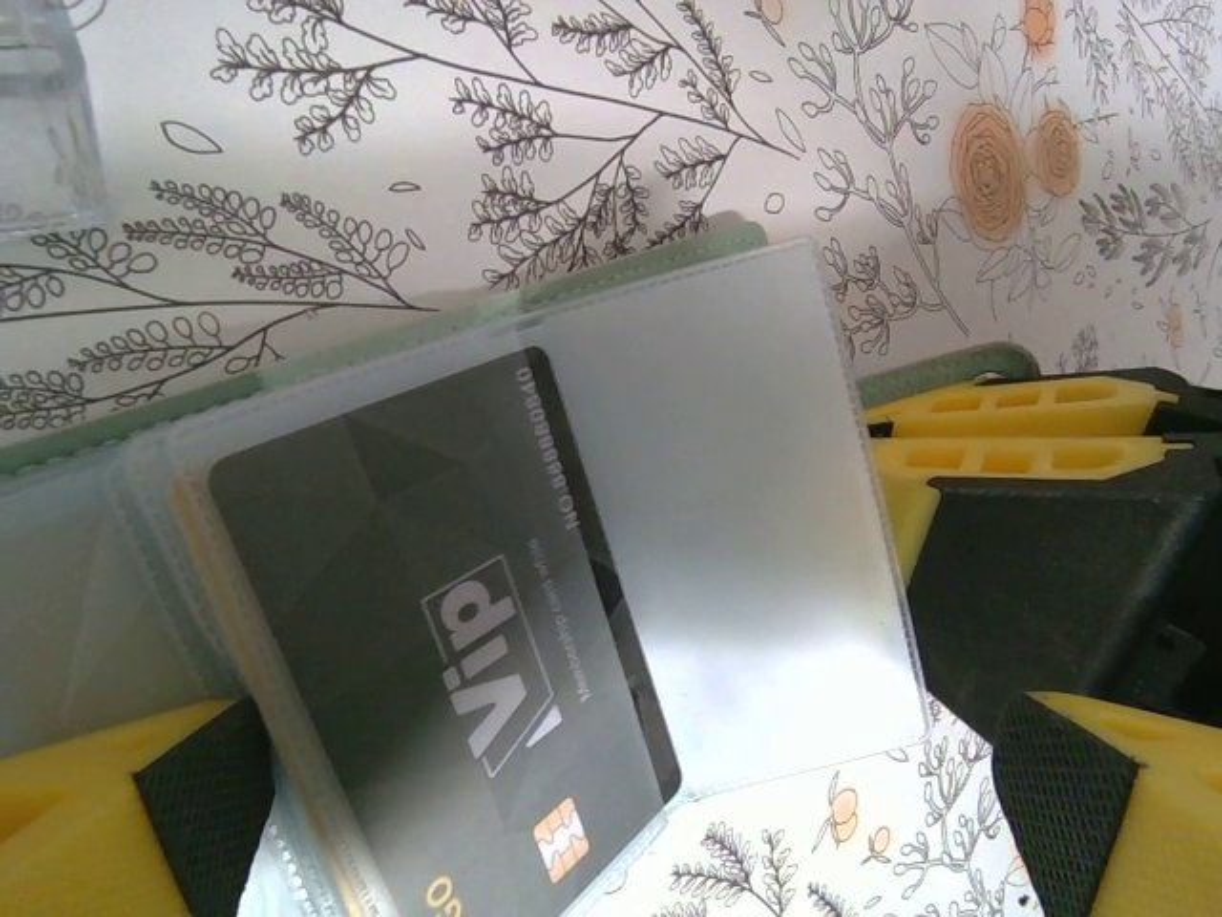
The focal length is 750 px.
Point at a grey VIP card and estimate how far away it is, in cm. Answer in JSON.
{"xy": [417, 533], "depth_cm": 10.1}
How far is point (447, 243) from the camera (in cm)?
12.0
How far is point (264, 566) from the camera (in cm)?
8.8
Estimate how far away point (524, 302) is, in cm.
12.8
